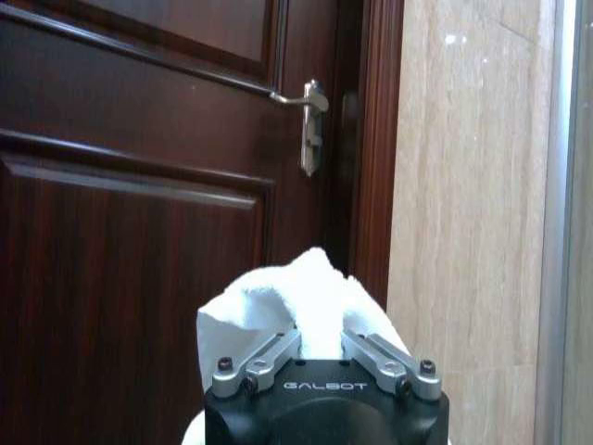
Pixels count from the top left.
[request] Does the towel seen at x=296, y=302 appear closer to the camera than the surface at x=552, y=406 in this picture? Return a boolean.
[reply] True
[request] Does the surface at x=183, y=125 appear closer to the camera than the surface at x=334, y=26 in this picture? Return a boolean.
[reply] True
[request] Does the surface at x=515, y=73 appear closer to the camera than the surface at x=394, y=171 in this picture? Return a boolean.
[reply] False
